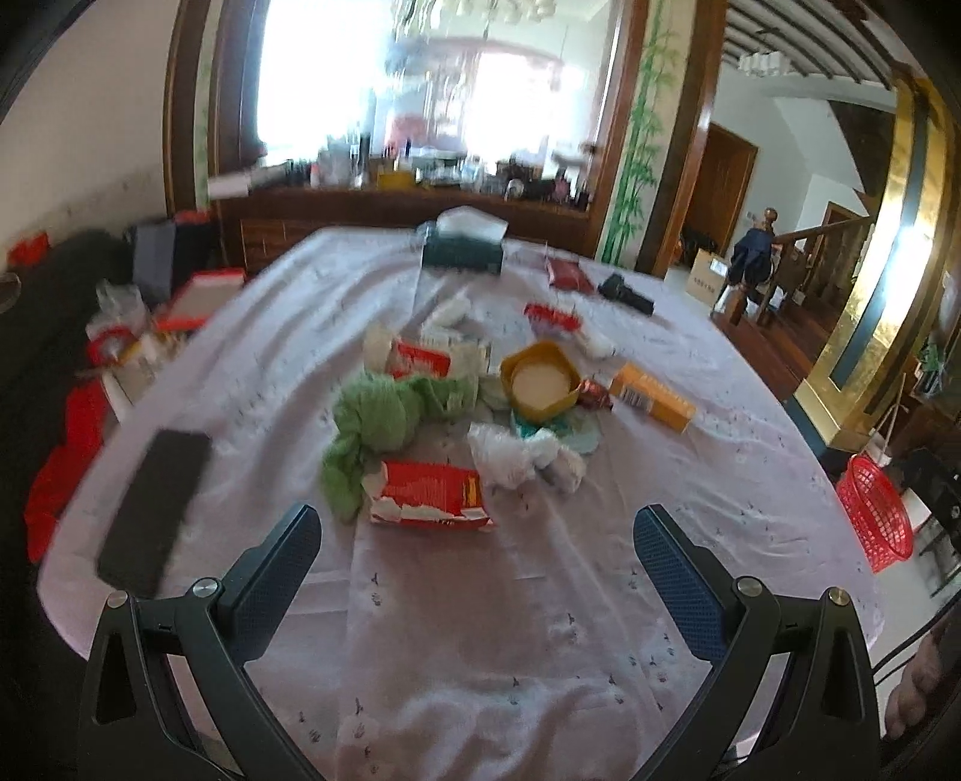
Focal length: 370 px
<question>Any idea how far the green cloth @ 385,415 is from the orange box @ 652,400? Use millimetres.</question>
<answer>286 mm.</answer>
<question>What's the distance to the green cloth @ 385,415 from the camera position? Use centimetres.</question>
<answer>27.3 cm.</answer>
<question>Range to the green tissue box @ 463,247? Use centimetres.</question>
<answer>61.1 cm.</answer>
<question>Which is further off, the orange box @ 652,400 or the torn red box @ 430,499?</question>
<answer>The orange box.</answer>
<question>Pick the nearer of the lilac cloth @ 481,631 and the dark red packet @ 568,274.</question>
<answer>The lilac cloth.</answer>
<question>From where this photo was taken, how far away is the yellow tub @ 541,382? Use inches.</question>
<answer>13.4 in.</answer>
